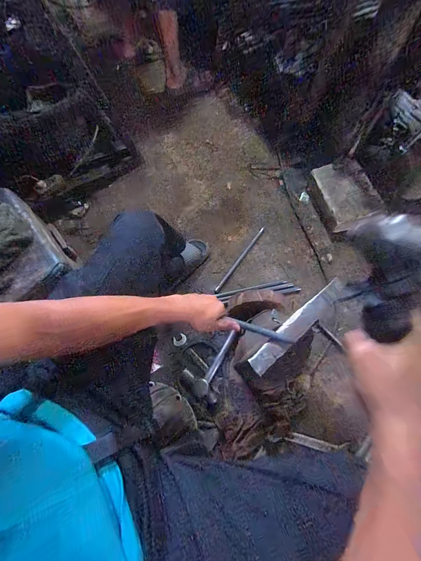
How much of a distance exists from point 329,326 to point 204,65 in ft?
3.725

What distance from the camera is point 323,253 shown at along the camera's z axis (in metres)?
1.051

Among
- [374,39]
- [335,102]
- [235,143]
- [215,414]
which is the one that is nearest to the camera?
[215,414]

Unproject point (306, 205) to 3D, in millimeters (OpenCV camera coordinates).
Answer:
(405, -317, 1127)

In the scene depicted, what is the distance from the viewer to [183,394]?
828 mm

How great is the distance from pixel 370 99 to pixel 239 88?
0.521 m

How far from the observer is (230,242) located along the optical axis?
107.2cm

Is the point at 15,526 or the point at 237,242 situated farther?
the point at 237,242

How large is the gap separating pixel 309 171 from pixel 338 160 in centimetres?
11.2

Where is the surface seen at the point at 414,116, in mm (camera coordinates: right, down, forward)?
(725, -585, 946)

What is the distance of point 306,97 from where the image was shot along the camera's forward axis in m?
1.096

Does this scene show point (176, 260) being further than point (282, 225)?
No

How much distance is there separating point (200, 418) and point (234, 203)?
0.843 metres

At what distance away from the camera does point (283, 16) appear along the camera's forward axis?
981mm

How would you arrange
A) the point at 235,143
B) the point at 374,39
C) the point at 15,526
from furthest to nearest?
1. the point at 235,143
2. the point at 374,39
3. the point at 15,526

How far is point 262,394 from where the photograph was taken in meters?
0.849

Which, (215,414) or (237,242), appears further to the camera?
(237,242)

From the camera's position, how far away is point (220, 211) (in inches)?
45.08

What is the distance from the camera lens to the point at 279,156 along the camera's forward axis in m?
1.191

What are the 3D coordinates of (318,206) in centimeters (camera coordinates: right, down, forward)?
(44.7, -30.7, 110.5)

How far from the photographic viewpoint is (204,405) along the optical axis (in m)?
0.839

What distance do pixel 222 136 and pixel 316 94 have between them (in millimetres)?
409

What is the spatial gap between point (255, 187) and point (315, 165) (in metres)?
0.263
